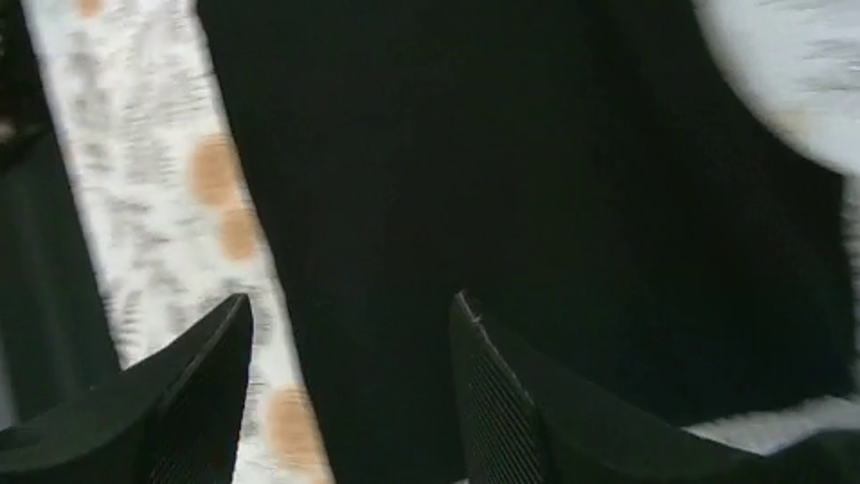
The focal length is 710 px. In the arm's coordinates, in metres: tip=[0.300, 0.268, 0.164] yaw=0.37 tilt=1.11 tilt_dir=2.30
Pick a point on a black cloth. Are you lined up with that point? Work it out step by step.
Black cloth: at (477, 98)
Going straight down, the gripper lands at: (580, 308)
Offset right in the image: about -0.039 m
Offset up in the image: about 0.089 m
Image right, in the arm's axes = (cos(yaw), sin(yaw)) = (cos(0.37), sin(0.37)) = (0.932, 0.362)
Image up, in the arm's axes = (-sin(yaw), cos(yaw)) = (-0.362, 0.932)
Move = offset right * image right + offset up * image up = -0.039 * (0.932, 0.362) + 0.089 * (-0.362, 0.932) = (-0.069, 0.069) m
New position = tip + move = (0.300, 0.268) + (-0.069, 0.069) = (0.231, 0.337) m
Length of the move = sqrt((-0.069)^2 + 0.069^2) = 0.098 m
Lined up (within 0.02 m)? 0.098 >= 0.02, so no
